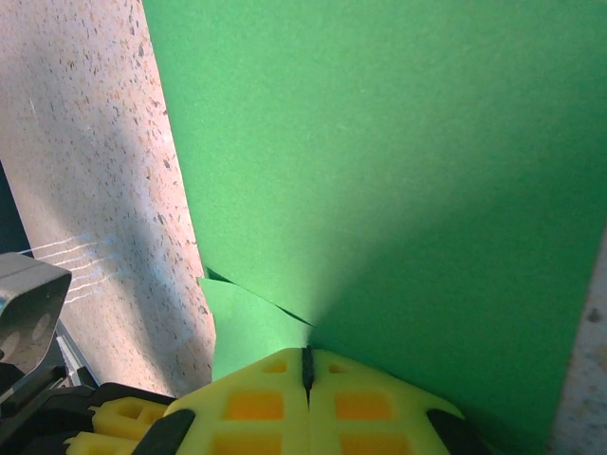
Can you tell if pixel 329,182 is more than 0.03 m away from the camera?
Yes
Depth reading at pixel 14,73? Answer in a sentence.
The range from the camera to pixel 14,73 is 0.266 m.
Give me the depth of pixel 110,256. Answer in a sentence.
Pixel 110,256 has a depth from the camera of 0.215 m.
